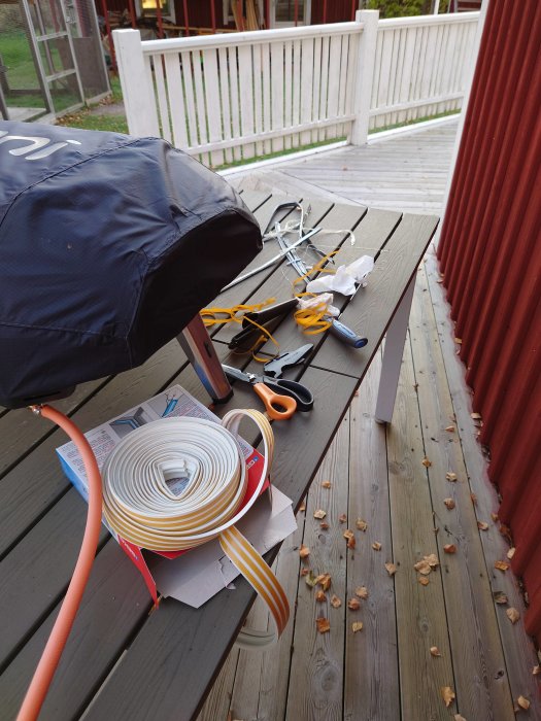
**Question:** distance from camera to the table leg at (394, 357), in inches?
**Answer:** Approximately 73.0 inches.

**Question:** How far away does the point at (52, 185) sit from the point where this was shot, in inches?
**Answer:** Approximately 34.5 inches.

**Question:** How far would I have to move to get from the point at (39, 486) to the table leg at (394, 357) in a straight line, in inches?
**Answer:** Approximately 43.6 inches.

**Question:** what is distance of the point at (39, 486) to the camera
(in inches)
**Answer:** Approximately 40.5 inches.

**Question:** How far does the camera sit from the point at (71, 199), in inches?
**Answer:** Approximately 34.4 inches.

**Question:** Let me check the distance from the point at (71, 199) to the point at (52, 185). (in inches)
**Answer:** Approximately 1.3 inches.

